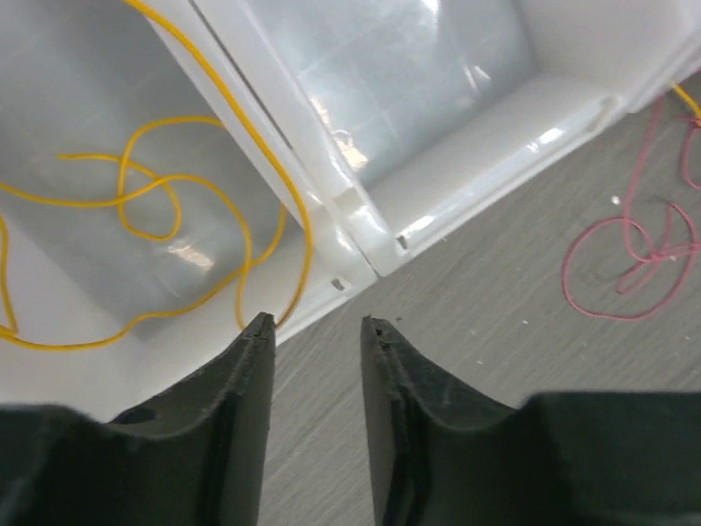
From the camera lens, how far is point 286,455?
0.276m

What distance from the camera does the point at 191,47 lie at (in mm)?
109

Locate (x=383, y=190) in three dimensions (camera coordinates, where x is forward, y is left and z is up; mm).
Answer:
(205, -14, 31)

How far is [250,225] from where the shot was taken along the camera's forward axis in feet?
0.683

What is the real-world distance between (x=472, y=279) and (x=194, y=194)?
0.147 meters

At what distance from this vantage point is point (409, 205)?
0.186m

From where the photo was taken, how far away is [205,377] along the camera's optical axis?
0.091 metres

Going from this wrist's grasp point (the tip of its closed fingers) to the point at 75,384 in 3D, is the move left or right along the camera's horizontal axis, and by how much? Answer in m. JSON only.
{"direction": "left", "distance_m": 0.087}

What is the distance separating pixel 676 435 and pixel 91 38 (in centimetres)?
19.9

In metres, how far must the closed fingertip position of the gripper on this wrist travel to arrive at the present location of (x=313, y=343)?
0.101

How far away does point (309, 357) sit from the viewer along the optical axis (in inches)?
9.84

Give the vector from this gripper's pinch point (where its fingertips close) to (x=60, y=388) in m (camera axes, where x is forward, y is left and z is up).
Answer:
(0.004, 0.088, -0.023)

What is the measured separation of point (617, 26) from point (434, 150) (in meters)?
0.078

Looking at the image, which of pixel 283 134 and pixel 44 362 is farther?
pixel 44 362

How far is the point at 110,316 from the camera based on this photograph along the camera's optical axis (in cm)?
20.5

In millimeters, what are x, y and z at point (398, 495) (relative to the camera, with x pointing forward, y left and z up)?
(85, -8, -42)

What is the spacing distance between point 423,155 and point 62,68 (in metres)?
0.146

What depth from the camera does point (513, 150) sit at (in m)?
0.179

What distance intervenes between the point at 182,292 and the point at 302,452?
0.417ft

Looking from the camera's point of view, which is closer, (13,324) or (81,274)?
(13,324)

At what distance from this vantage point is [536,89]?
202mm

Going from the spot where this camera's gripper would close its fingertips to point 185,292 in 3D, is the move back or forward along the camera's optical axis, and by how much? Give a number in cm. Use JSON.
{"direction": "forward", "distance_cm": 6.5}

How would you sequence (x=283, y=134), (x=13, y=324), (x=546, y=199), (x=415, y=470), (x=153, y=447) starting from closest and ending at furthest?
1. (x=153, y=447)
2. (x=415, y=470)
3. (x=283, y=134)
4. (x=13, y=324)
5. (x=546, y=199)

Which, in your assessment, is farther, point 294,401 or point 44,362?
point 294,401

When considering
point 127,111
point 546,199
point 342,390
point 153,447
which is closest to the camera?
point 153,447

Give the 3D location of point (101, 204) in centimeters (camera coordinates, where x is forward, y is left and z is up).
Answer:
(19.0, 10.2, 2.4)
